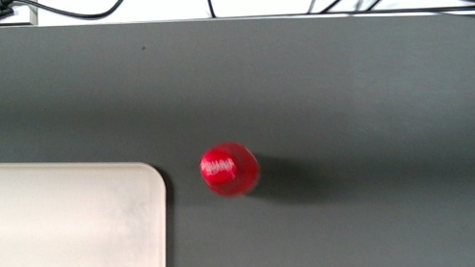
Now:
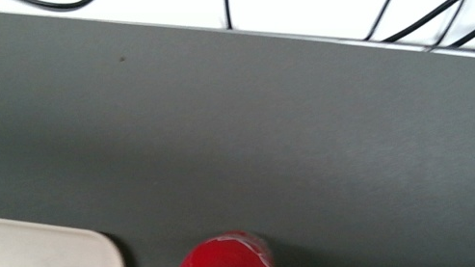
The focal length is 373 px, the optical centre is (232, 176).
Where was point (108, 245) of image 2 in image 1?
[152, 171]
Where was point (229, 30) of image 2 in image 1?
[213, 18]
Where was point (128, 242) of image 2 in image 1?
[165, 169]
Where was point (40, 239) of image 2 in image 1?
[108, 174]
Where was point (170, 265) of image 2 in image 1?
[195, 181]
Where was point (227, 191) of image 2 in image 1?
[225, 127]
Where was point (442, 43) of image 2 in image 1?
[359, 9]
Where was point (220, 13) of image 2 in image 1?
[205, 7]
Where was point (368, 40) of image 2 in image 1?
[309, 13]
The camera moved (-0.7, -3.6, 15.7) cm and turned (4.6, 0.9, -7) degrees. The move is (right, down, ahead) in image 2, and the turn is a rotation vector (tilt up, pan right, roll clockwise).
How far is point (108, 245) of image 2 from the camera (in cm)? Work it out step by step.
In image 1: (152, 171)
Lens distortion: small
With the camera's turn undone = (152, 171) rotated by (-4.6, -0.9, 7) degrees = (145, 191)
Disparity in y = 191 - 245 = -54 px
Pixels from centre = 191 - 176 = 15 px
Depth = (focal length · move down - pixels from centre · move ahead) / disparity = (373 · (-3.6) - 15 · 15.7) / (-54) = (-1342.8 - 235.5) / (-54) = -1578.3 / (-54) = 29.2 cm
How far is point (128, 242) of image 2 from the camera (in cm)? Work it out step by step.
In image 1: (165, 169)
Lens distortion: small
With the camera's turn undone = (165, 169) rotated by (-4.6, -0.9, 7) degrees = (158, 190)
Disparity in y = 190 - 242 = -52 px
Pixels from centre = 190 - 176 = 14 px
Depth = (focal length · move down - pixels from centre · move ahead) / disparity = (373 · (-3.6) - 14 · 15.7) / (-52) = (-1342.8 - 219.8) / (-52) = -1562.6 / (-52) = 30.0 cm
